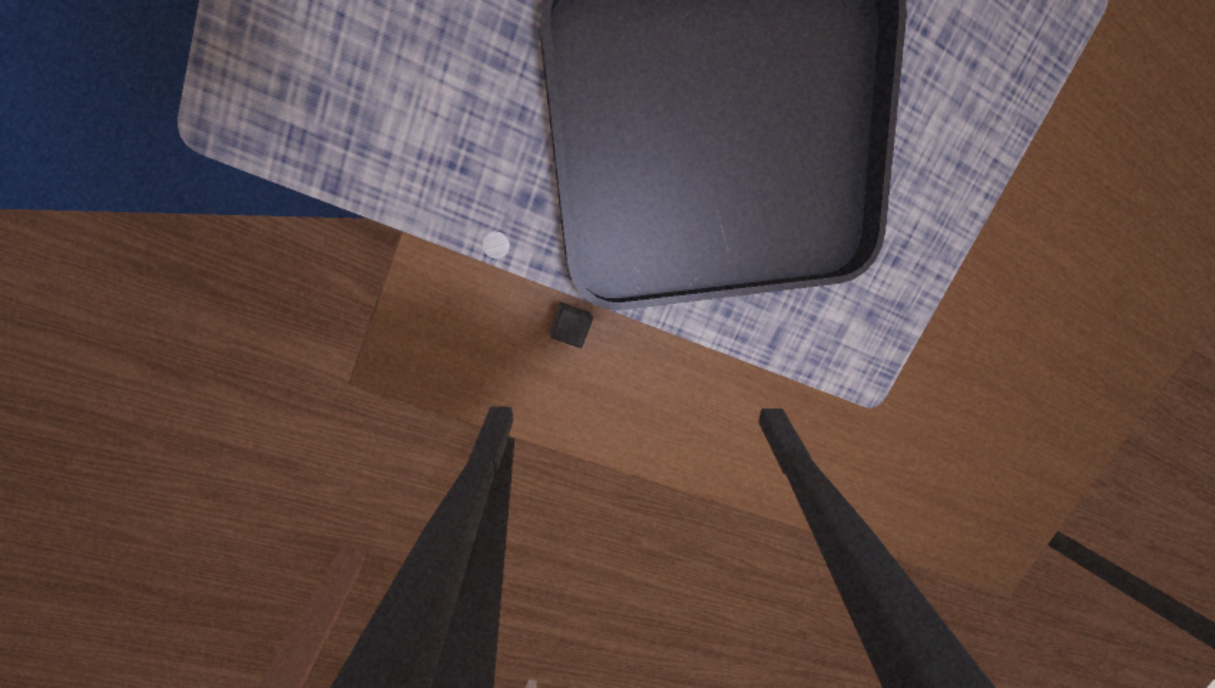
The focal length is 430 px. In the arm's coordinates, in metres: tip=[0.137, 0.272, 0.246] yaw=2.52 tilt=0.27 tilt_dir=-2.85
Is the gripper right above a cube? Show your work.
Cube: pixel (570, 324)
Going straight down, the gripper lands at: (585, 319)
Gap right in the image ≈ -0.010 m
Gap up in the image ≈ -0.003 m
Image right, in the arm's axes = (cos(yaw), sin(yaw)) = (cos(2.52), sin(2.52)) = (-0.813, 0.582)
Image up, in the arm's axes = (-sin(yaw), cos(yaw)) = (-0.582, -0.813)
Move = gap right * image right + gap up * image up = -0.010 * (-0.813, 0.582) + (-0.003) * (-0.582, -0.813) = (0.010, -0.003) m
Target = tip + move = (0.137, 0.272) + (0.010, -0.003) = (0.147, 0.269) m
Distance to move = sqrt(0.010^2 + (-0.003)^2) = 0.010 m
Lined up (within 0.02 m)? 0.010 < 0.02, so yes
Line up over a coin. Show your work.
Coin: pixel (496, 244)
Going straight down, the gripper lands at: (585, 319)
Gap right in the image ≈ -0.059 m
Gap up in the image ≈ 0.052 m
Image right, in the arm's axes = (cos(yaw), sin(yaw)) = (cos(2.52), sin(2.52)) = (-0.813, 0.582)
Image up, in the arm's axes = (-sin(yaw), cos(yaw)) = (-0.582, -0.813)
Move = gap right * image right + gap up * image up = -0.059 * (-0.813, 0.582) + 0.052 * (-0.582, -0.813) = (0.018, -0.077) m
Target = tip + move = (0.137, 0.272) + (0.018, -0.077) = (0.155, 0.195) m
Distance to move = sqrt(0.018^2 + (-0.077)^2) = 0.079 m
Lined up to begin with (within 0.02 m)? 0.079 >= 0.02, so no
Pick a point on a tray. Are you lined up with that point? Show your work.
Tray: pixel (721, 142)
Going straight down, the gripper lands at: (585, 319)
Gap right in the image ≈ 0.103 m
Gap up in the image ≈ 0.123 m
Image right, in the arm's axes = (cos(yaw), sin(yaw)) = (cos(2.52), sin(2.52)) = (-0.813, 0.582)
Image up, in the arm's axes = (-sin(yaw), cos(yaw)) = (-0.582, -0.813)
Move = gap right * image right + gap up * image up = 0.103 * (-0.813, 0.582) + 0.123 * (-0.582, -0.813) = (-0.155, -0.040) m
Target = tip + move = (0.137, 0.272) + (-0.155, -0.040) = (-0.018, 0.232) m
Distance to move = sqrt((-0.155)^2 + (-0.040)^2) = 0.160 m
Lined up (within 0.02 m)? 0.160 >= 0.02, so no
